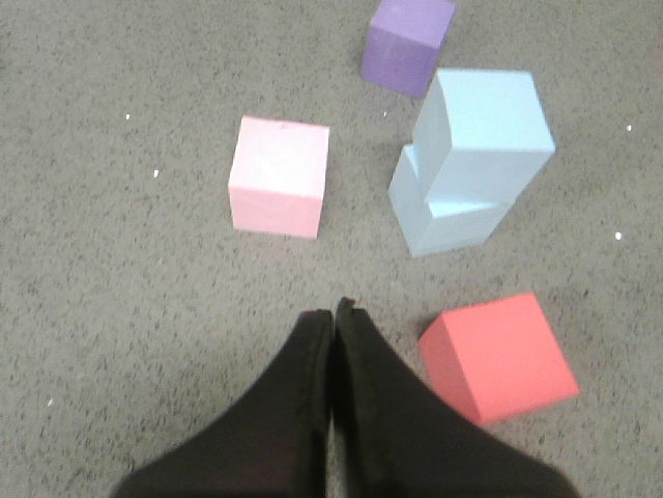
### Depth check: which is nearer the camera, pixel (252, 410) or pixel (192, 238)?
Pixel (252, 410).

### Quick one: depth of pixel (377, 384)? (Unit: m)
0.083 m.

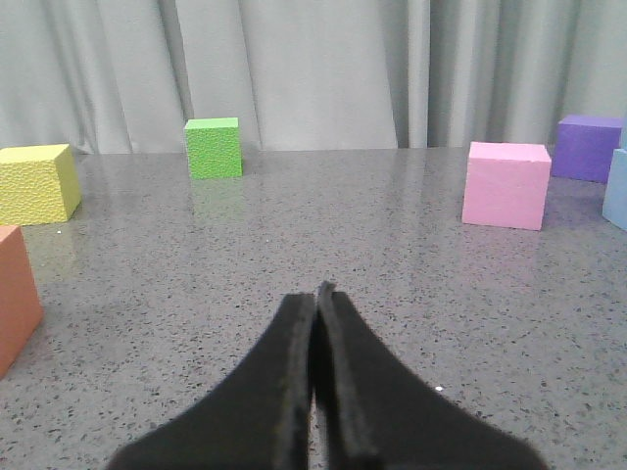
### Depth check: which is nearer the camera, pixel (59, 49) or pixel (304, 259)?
Pixel (304, 259).

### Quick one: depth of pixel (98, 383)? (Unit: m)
0.243 m.

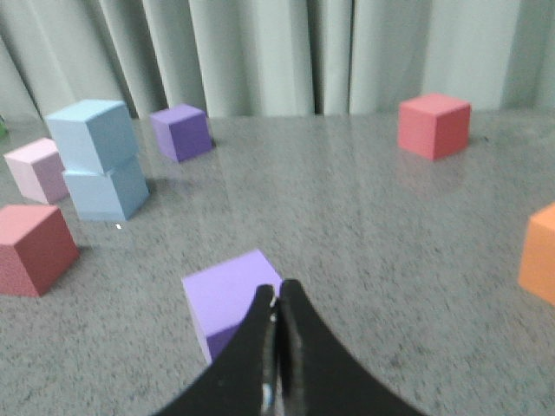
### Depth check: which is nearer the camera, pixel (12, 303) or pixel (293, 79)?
Pixel (12, 303).

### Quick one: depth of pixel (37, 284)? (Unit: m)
0.392 m.

